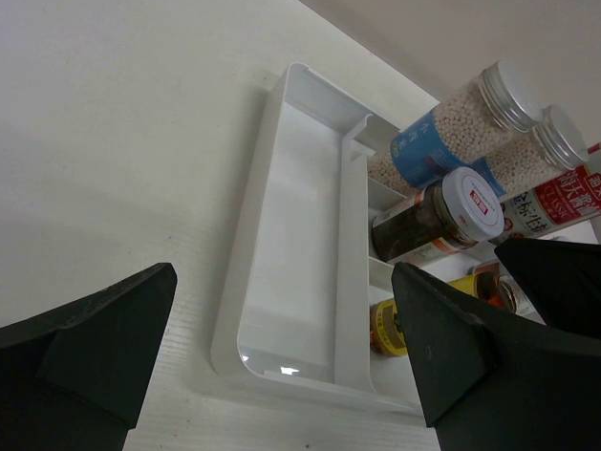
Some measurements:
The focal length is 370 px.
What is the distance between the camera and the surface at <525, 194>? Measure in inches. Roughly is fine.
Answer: 15 inches or so.
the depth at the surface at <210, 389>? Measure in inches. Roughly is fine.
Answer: About 9 inches from the camera.
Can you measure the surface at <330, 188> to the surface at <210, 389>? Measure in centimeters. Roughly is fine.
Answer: About 20 centimeters, straight-line.
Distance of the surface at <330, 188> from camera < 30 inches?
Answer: Yes.
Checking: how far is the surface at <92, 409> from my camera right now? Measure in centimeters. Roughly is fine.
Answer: Maybe 9 centimeters.
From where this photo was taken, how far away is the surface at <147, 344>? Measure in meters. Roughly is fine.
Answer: Somewhere near 0.12 meters.
